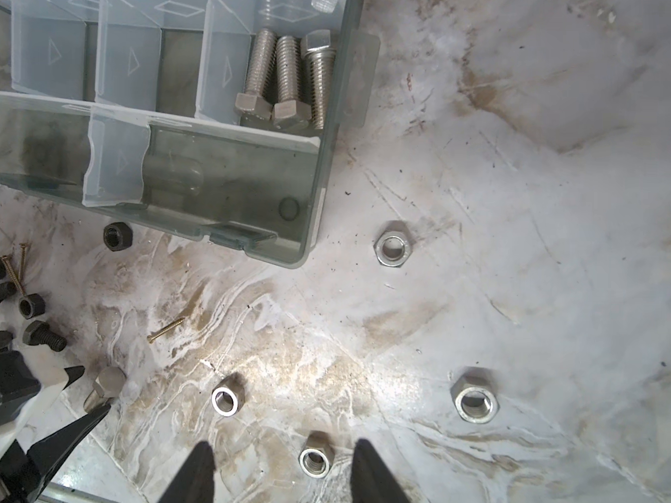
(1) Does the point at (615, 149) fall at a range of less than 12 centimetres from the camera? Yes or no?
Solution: No.
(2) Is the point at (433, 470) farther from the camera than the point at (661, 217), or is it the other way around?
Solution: point at (433, 470)
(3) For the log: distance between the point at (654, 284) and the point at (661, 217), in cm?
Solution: 3.4
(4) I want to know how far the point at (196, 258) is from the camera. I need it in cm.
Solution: 25.7
